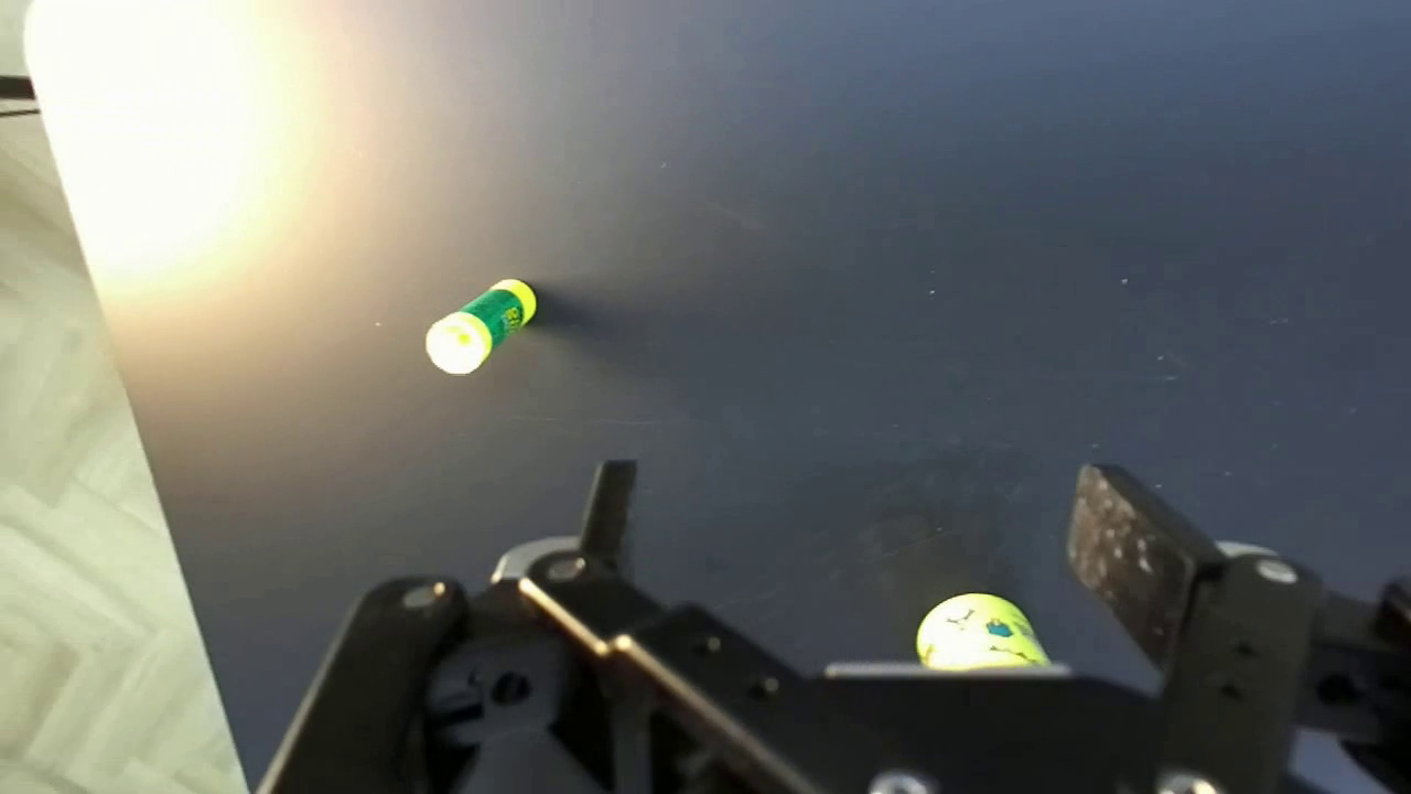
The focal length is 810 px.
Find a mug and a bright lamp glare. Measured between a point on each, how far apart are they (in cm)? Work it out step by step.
Mug: at (980, 633), depth ≈ 55.9 cm
Bright lamp glare: at (154, 132), depth ≈ 52.8 cm
Gap across the image ≈ 64.3 cm
Depth gap = 55.9 - 52.8 = 3.1 cm
Straight-line distance = √(gap across the image² + depth gap²) = √(64.3² + 3.1²) = 64.4 cm
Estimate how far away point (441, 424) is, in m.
0.586
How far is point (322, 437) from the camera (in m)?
0.594
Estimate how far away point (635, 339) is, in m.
0.556
